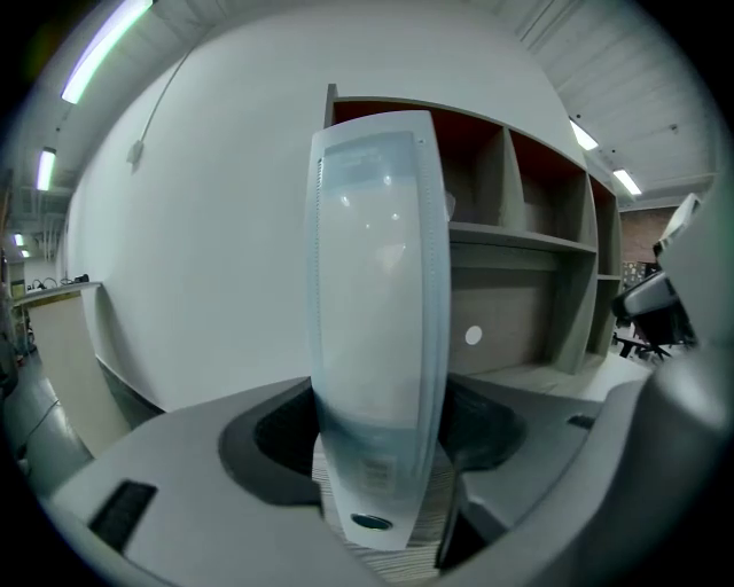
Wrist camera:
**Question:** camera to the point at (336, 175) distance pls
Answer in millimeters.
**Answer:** ~76mm

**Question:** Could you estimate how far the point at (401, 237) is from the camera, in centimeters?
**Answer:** ~7.2cm

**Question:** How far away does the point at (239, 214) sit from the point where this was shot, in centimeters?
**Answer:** ~34.2cm

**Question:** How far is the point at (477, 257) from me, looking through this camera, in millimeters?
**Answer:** ~342mm

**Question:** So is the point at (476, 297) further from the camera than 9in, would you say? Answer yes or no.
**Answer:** yes

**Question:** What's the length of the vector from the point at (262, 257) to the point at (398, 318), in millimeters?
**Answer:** ~398mm

